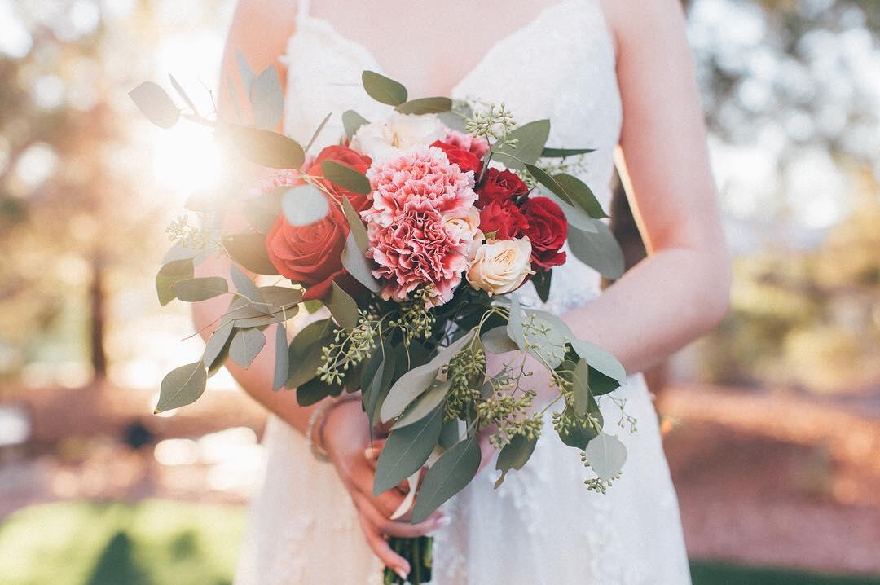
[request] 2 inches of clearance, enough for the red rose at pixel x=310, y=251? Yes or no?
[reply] no
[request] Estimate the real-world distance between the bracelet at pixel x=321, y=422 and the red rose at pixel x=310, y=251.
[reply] about 9.5 inches
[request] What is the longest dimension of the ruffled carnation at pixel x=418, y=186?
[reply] about 3.1 inches
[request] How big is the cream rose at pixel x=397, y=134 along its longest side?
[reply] about 3.0 inches
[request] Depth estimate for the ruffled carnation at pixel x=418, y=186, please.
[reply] about 34.2 inches
